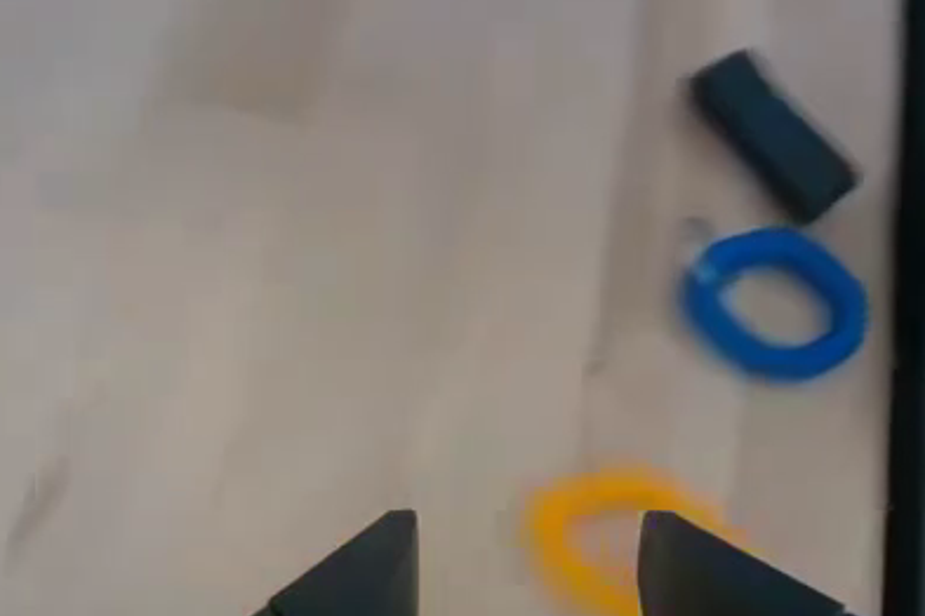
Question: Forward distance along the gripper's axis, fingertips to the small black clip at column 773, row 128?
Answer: 6 inches

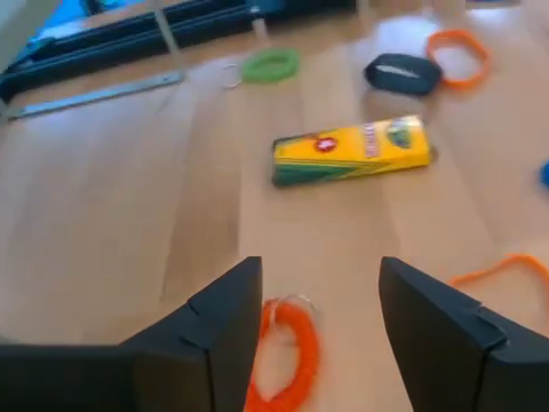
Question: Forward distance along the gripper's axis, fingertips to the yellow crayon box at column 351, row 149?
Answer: 5 inches

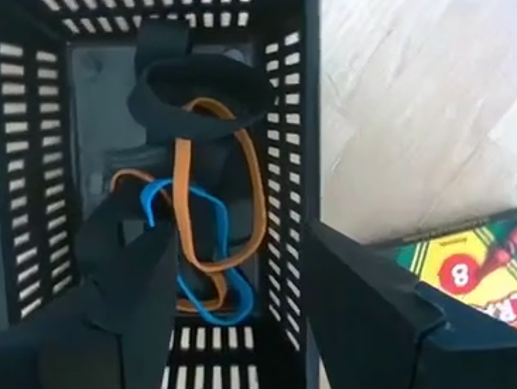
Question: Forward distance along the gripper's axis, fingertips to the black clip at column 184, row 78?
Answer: 3 inches

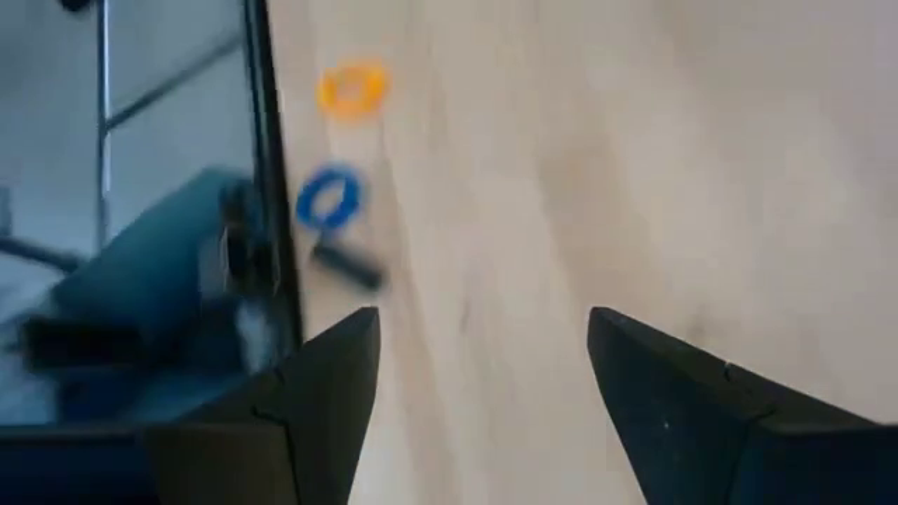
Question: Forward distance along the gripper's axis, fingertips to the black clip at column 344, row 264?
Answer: 7 inches

